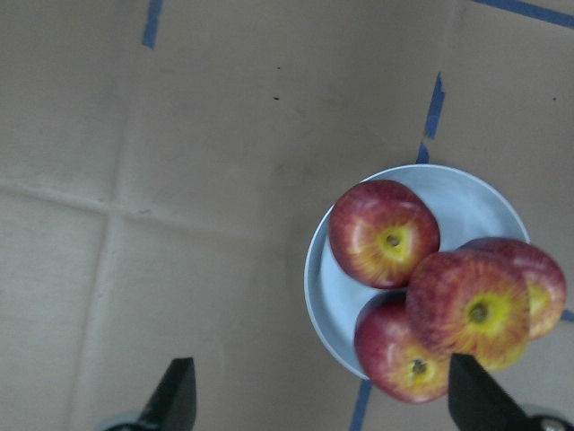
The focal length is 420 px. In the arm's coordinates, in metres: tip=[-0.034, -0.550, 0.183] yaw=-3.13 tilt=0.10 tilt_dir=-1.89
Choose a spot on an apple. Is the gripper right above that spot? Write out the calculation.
Apple: pixel (383, 229)
Spot straight below the gripper: (298, 283)
Gap right in the image ≈ 0.054 m
Gap up in the image ≈ 0.046 m
Image right, in the arm's axes = (cos(yaw), sin(yaw)) = (cos(-3.13), sin(-3.13)) = (-1.000, -0.012)
Image up, in the arm's axes = (-sin(yaw), cos(yaw)) = (0.012, -1.000)
Move = gap right * image right + gap up * image up = 0.054 * (-1.000, -0.012) + 0.046 * (0.012, -1.000) = (-0.053, -0.047) m
Goal = tip + move = (-0.034, -0.550) + (-0.053, -0.047) = (-0.087, -0.597) m
Length of the move = sqrt((-0.053)^2 + (-0.047)^2) = 0.071 m
Lined up (within 0.02 m)? 0.071 >= 0.02, so no
